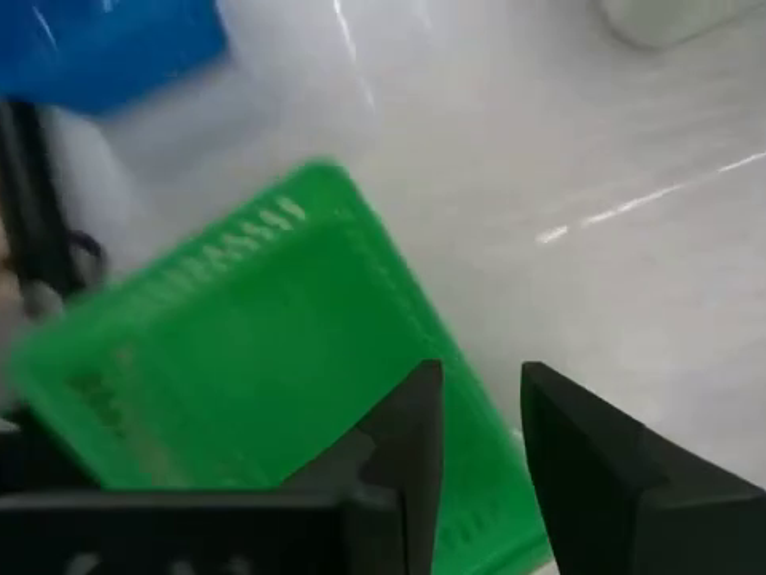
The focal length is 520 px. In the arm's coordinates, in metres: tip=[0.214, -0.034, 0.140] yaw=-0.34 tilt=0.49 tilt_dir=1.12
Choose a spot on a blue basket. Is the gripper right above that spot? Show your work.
Blue basket: at (78, 55)
Going straight down, the gripper lands at: (442, 371)
Gap right in the image ≈ -0.171 m
Gap up in the image ≈ 0.146 m
Image right, in the arm's axes = (cos(yaw), sin(yaw)) = (cos(-0.34), sin(-0.34)) = (0.943, -0.333)
Image up, in the arm's axes = (-sin(yaw), cos(yaw)) = (0.333, 0.943)
Move = gap right × image right + gap up × image up = -0.171 × (0.943, -0.333) + 0.146 × (0.333, 0.943) = (-0.113, 0.195) m
New position = tip + move = (0.214, -0.034) + (-0.113, 0.195) = (0.101, 0.161) m
Distance to move = √((-0.113)² + 0.195²) = 0.225 m
Lined up (within 0.02 m)? 0.225 ≥ 0.02, so no
